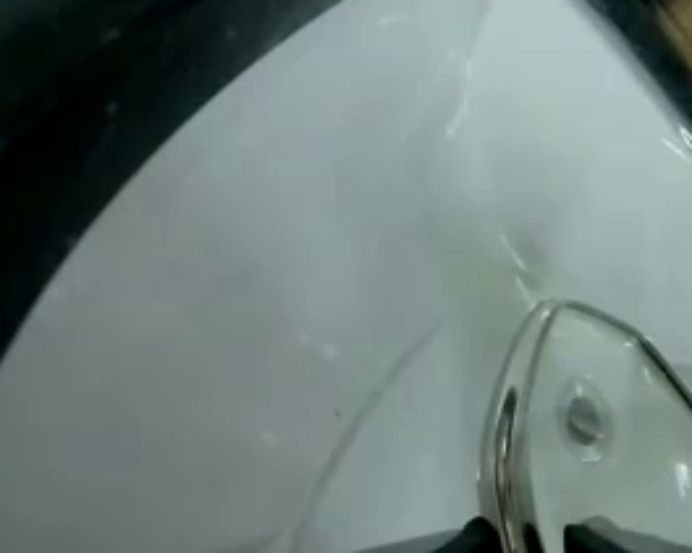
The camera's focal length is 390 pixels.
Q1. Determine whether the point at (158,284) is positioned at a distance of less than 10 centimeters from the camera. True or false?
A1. false

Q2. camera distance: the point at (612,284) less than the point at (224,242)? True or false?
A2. false

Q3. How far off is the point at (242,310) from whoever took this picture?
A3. approximately 16.9 centimeters

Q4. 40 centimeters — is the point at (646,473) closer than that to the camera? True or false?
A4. true

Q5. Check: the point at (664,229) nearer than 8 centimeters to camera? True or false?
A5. false

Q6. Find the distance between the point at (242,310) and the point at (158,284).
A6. approximately 3.3 centimeters

